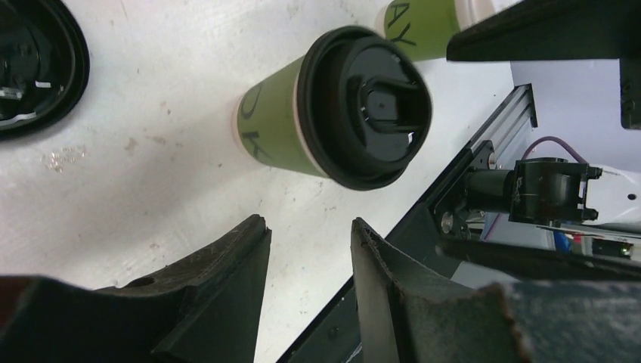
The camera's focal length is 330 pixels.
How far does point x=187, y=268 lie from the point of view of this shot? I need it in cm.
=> approx. 8.5 centimeters
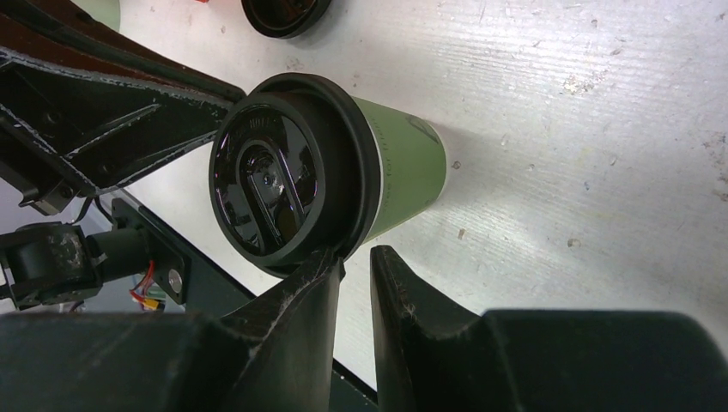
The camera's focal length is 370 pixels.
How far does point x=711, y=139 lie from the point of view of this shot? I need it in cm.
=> approx. 16.0 centimeters
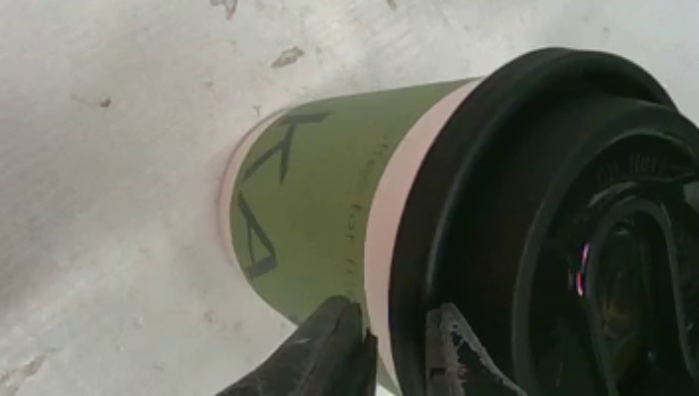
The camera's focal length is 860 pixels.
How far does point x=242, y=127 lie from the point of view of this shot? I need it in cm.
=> approx. 25.2 centimeters
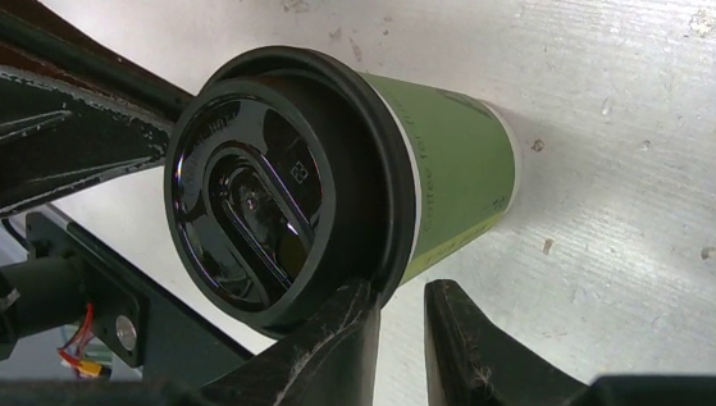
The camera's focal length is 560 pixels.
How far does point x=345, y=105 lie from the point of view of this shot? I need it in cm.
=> approx. 15.3 centimeters
